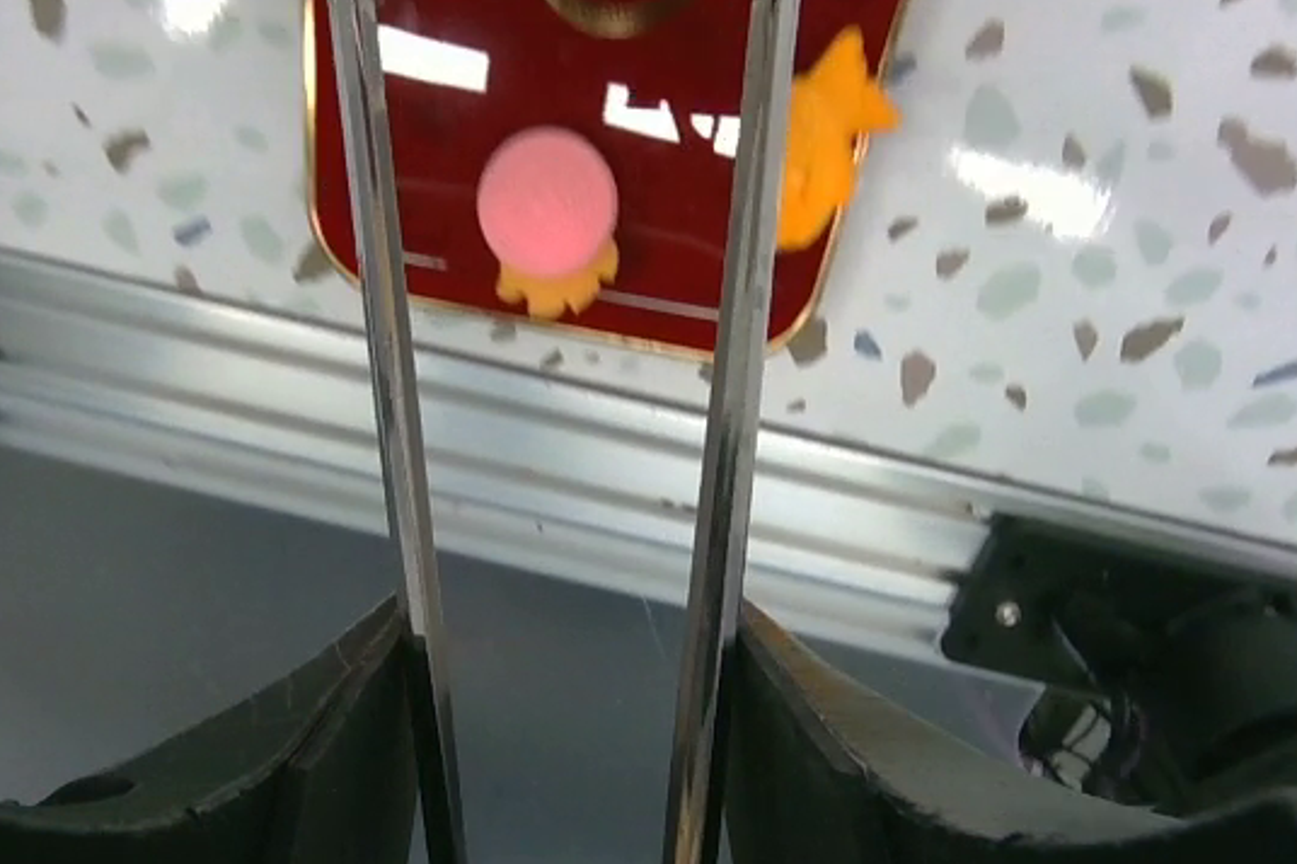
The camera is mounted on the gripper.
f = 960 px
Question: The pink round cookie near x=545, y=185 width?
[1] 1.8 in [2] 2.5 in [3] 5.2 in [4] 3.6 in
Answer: [1]

